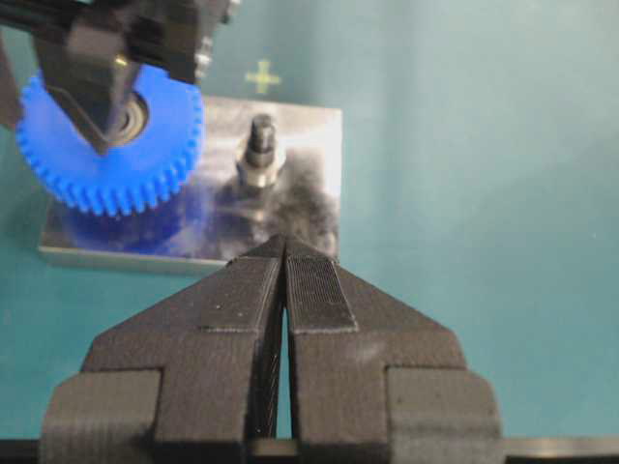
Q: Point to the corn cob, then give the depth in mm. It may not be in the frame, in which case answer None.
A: None
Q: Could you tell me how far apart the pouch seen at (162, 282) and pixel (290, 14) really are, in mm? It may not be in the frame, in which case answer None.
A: None
Q: Using depth, how far is pixel (74, 246) from pixel (113, 201), in mm?
A: 38 millimeters.
Q: Give the depth of pixel (115, 143) relative to the camera. Report lengths in mm.
A: 280 millimeters.
